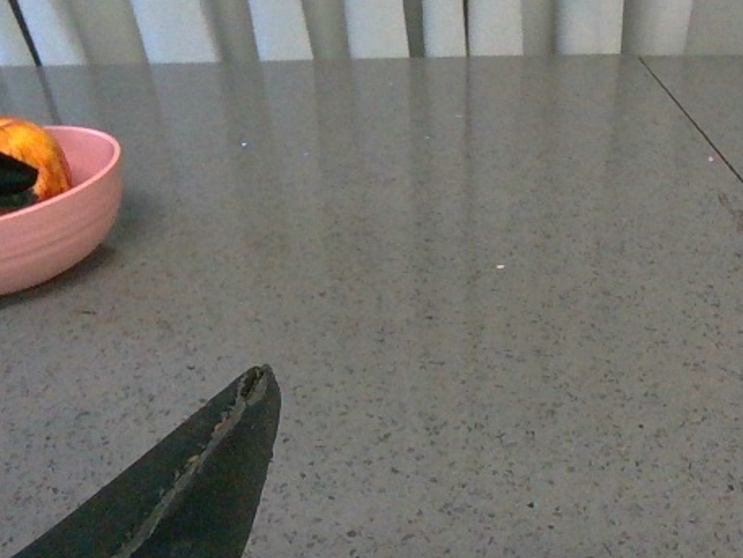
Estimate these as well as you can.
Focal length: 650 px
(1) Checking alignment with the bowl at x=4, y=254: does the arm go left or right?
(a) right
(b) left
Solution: b
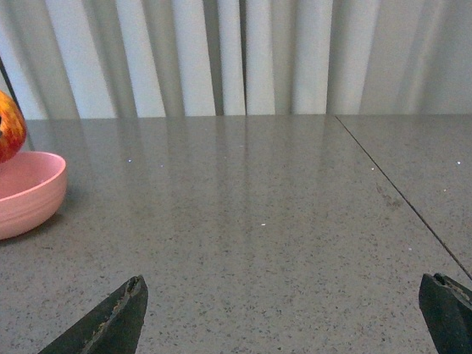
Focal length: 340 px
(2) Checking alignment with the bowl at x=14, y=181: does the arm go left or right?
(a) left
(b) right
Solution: a
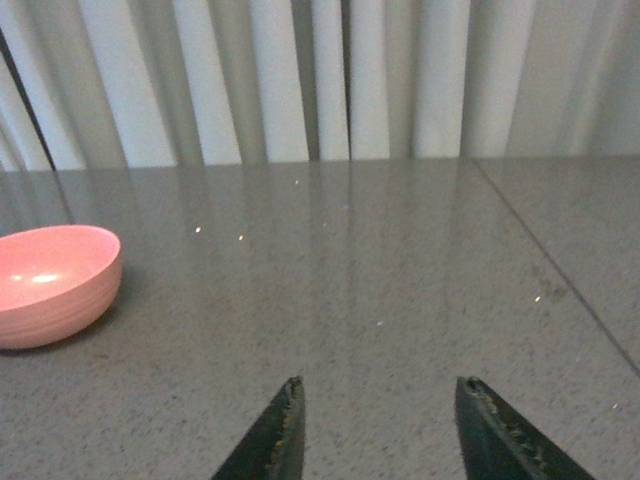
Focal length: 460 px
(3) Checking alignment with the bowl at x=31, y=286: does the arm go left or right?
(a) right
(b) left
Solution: b
